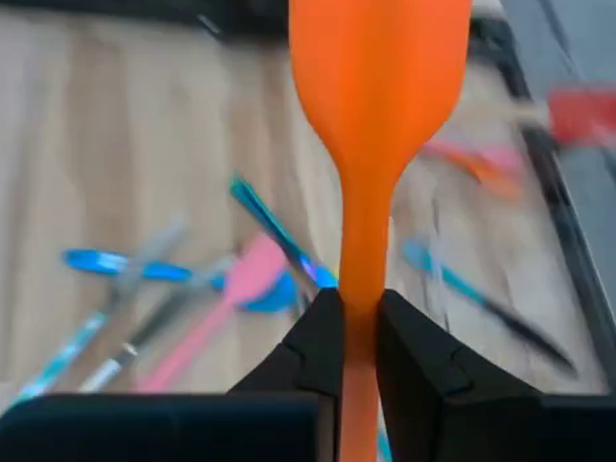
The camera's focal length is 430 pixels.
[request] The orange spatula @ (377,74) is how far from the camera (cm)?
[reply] 8.8 cm or so.
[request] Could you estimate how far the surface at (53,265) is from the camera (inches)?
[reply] 14.6 in or so.
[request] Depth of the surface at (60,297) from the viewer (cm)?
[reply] The camera is 36.3 cm from the surface at (60,297).
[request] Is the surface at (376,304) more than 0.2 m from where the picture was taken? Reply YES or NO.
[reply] NO.
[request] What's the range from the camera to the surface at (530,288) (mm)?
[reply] The camera is 489 mm from the surface at (530,288).
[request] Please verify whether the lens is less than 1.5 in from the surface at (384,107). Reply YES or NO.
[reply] NO.
